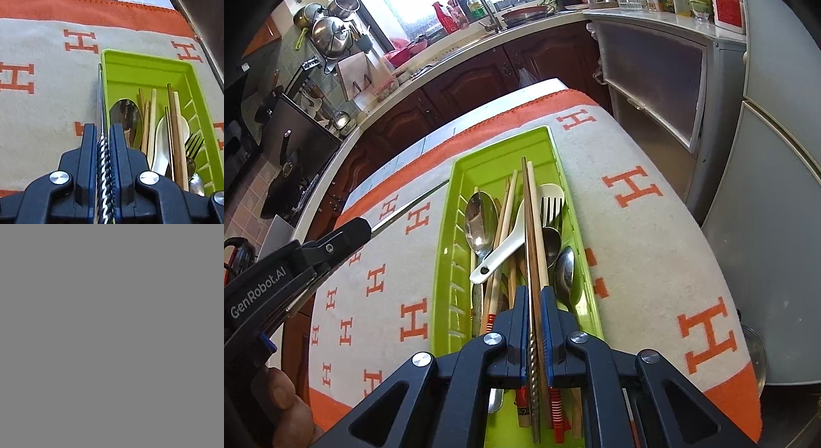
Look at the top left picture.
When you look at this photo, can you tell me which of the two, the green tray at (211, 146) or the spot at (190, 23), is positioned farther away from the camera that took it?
The spot at (190, 23) is the more distant one.
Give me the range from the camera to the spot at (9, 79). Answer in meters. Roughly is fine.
Close to 0.26m.
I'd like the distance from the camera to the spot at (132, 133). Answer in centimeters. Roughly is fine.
Around 24cm.
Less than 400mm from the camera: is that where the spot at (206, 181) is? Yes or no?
yes
